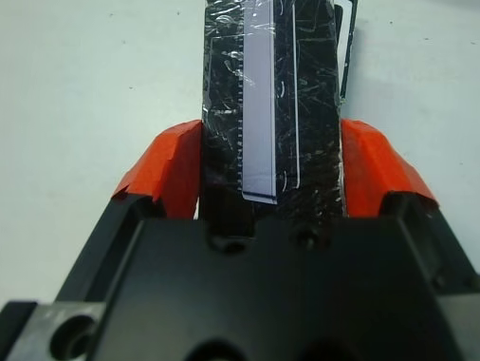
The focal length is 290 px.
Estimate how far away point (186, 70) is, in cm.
21.5
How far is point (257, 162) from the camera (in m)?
0.114
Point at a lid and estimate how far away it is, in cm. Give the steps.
Pixel: (270, 98)
Opposite edges: (203, 102), (339, 97)
Size in pixels = sqrt((339 - 203)**2 + (102 - 97)**2) = 136 px
Real size ~ 5.7 cm
Depth = focal length * real size / size in pixels = 290 * 5.7 / 136 = 12.2 cm
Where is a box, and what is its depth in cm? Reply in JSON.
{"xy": [345, 30], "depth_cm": 21.0}
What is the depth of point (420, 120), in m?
0.192
